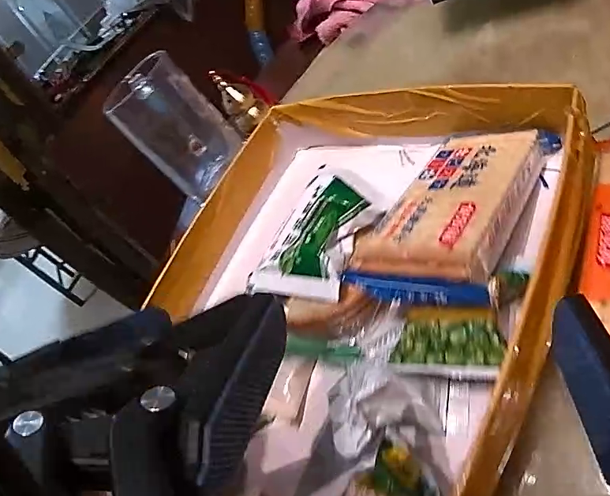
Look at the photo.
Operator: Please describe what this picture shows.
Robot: Two dark gripper jaws are positioned near a shallow yellow-edged box holding several packaged items on a tan surface.
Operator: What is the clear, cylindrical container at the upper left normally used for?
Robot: It is normally used for holding liquids or other contents.
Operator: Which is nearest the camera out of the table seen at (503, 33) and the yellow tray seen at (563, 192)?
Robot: the yellow tray
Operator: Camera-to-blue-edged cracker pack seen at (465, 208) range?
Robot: 0.189 m
